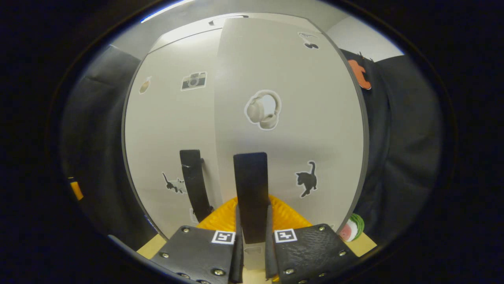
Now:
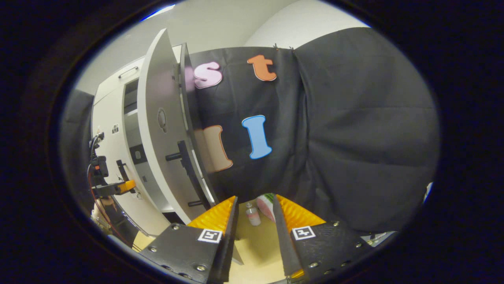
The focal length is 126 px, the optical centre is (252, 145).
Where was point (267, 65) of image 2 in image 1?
[362, 73]
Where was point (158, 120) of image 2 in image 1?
moved
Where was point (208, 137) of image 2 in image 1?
hidden
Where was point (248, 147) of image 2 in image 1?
hidden
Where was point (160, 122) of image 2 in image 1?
moved
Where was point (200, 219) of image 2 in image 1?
on the gripper
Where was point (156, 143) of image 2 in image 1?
moved
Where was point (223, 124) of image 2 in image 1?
hidden
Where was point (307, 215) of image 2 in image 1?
on the gripper
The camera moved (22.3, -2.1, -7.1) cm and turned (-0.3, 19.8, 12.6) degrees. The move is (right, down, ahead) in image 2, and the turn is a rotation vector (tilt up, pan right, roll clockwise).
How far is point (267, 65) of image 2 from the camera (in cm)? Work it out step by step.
Same point in image 1: (362, 73)
Lens distortion: too large to triangulate
Depth by eye ~ 57.1 cm
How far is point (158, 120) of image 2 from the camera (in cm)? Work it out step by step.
Same point in image 1: it moved, so can't triangulate
Depth by eye ~ 12.1 cm
